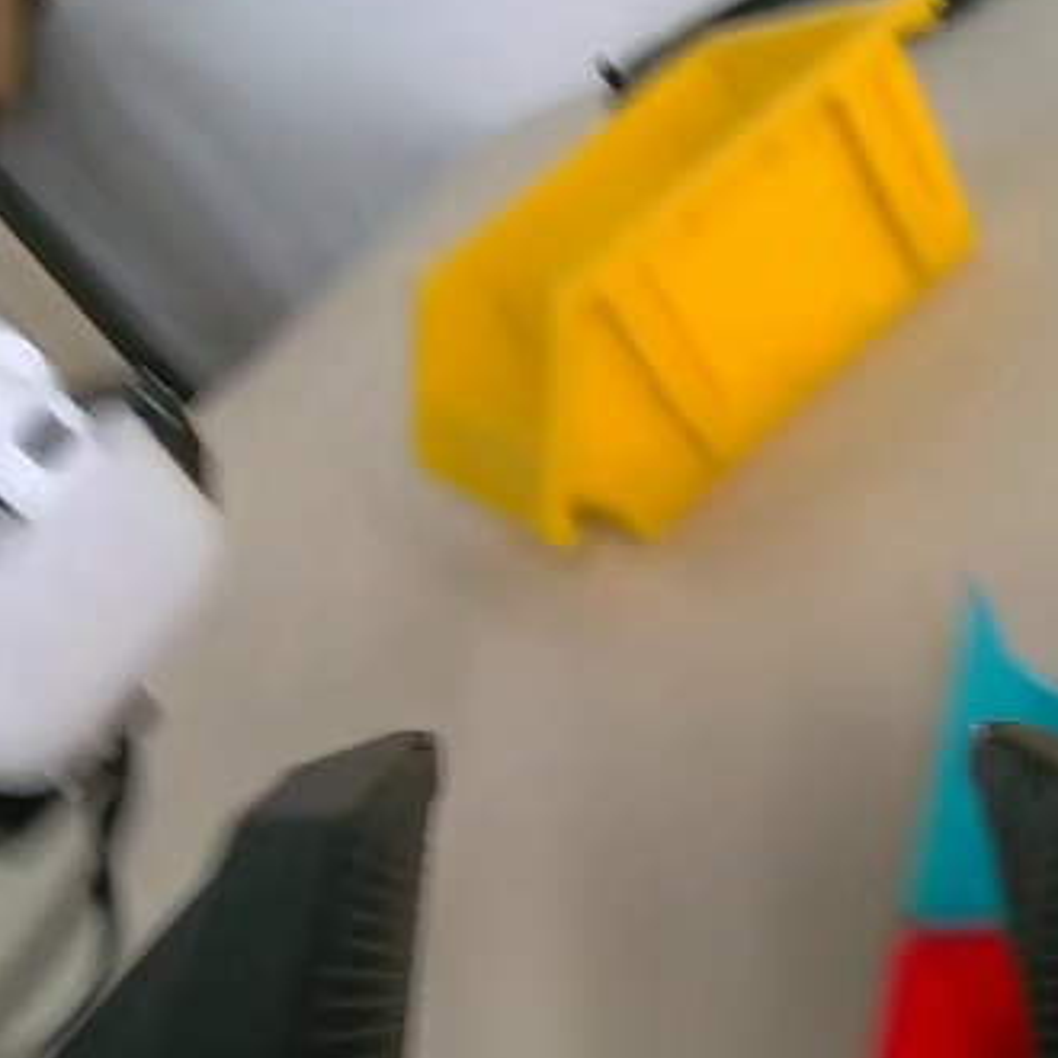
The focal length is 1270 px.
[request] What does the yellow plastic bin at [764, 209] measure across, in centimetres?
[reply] 18.4cm.
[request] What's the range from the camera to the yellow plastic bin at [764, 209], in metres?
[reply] 0.349m.
